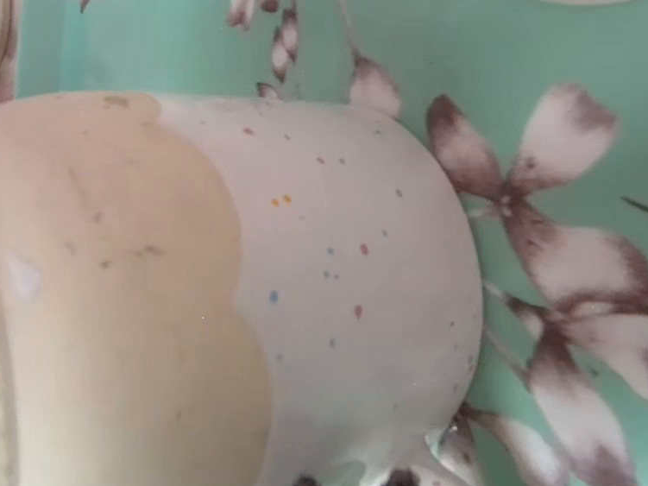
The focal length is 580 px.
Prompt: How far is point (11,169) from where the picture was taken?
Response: 83mm

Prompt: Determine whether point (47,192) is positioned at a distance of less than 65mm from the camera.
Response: No

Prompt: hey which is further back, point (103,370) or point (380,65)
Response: Point (380,65)

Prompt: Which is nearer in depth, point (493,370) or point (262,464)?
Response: Point (262,464)

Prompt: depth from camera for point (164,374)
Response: 82mm

